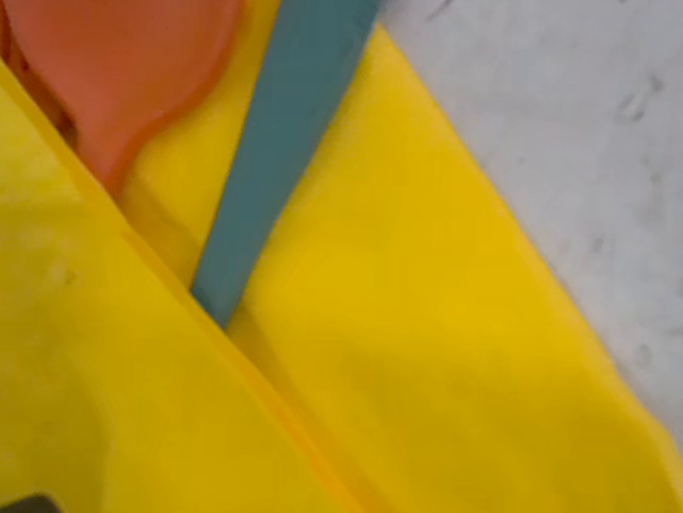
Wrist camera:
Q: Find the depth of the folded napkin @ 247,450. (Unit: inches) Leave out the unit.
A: 3.7
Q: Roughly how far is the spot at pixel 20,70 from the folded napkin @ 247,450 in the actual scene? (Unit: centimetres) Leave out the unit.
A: 6.5
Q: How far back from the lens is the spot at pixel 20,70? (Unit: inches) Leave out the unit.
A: 4.3
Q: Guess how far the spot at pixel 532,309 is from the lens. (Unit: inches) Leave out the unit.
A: 3.4
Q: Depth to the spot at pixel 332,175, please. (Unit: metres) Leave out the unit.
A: 0.096
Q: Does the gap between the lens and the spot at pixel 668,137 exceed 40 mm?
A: Yes.
